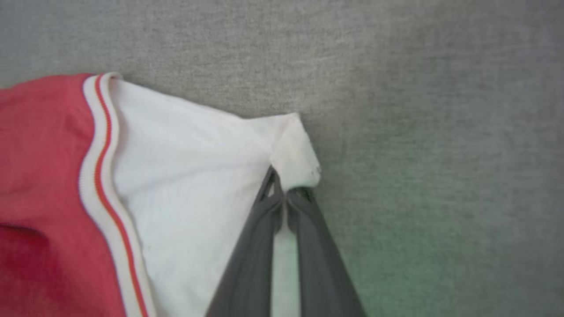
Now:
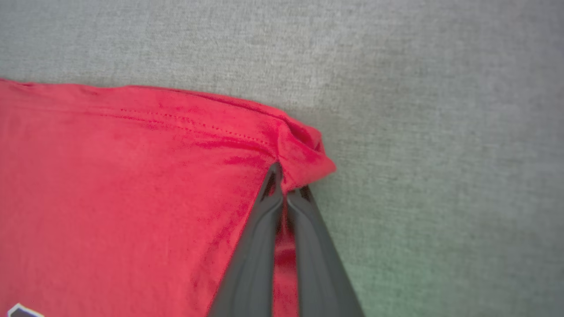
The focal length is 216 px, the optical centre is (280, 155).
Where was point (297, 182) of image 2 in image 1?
moved
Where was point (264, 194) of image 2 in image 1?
on the gripper
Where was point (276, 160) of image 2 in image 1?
moved
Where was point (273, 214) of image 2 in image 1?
on the gripper
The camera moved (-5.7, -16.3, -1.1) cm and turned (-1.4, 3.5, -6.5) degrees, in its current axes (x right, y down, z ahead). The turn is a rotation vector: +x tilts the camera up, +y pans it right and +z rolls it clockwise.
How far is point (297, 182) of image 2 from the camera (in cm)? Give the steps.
Same point in image 1: it moved, so can't triangulate
Depth ≈ 8.6 cm
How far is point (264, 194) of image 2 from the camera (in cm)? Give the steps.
Same point in image 1: it moves with the camera, so can't triangulate
Depth ≈ 8.5 cm
